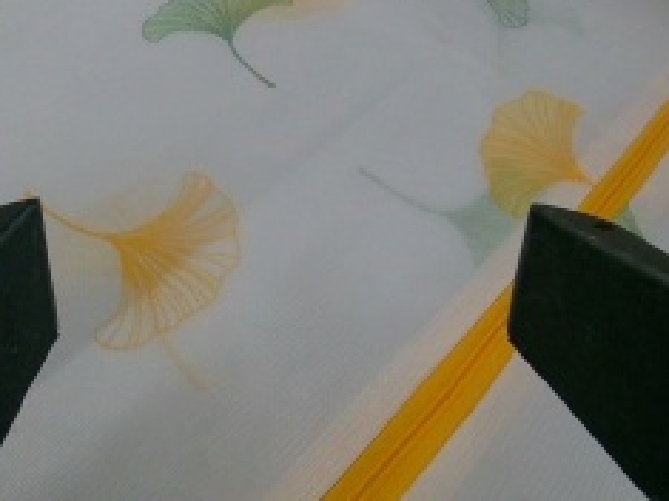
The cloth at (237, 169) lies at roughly 18.1cm from the camera.
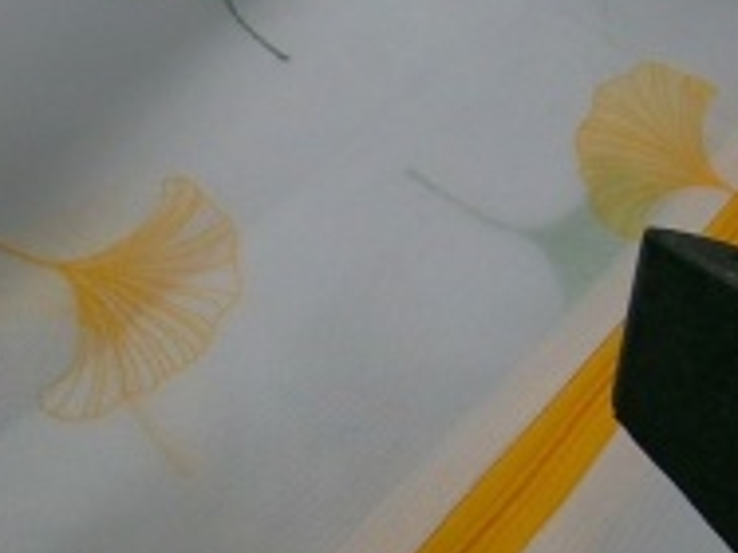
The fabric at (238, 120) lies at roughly 19.1cm from the camera.
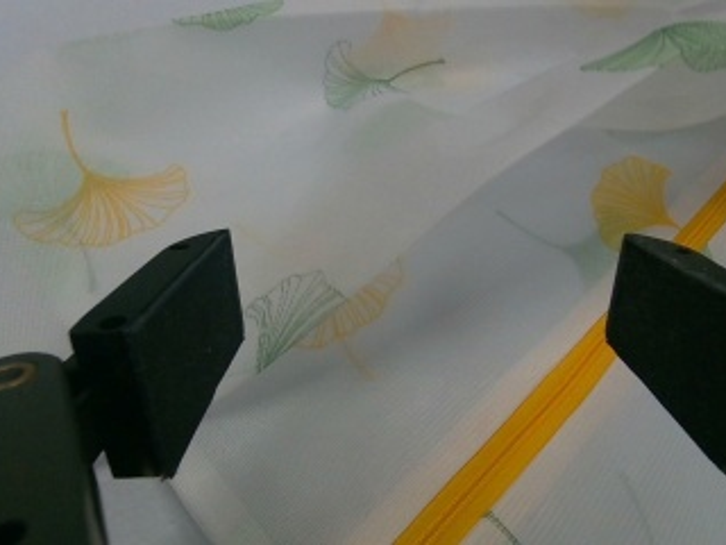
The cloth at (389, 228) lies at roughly 18.2cm from the camera.
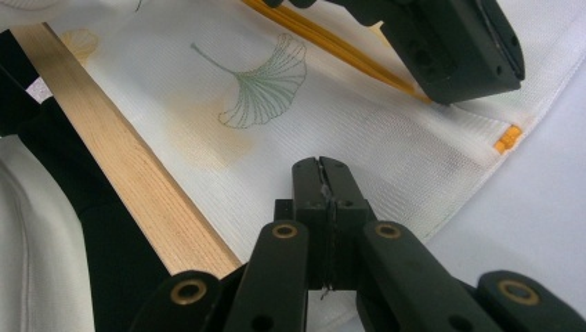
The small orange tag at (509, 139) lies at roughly 9.9cm from the camera.
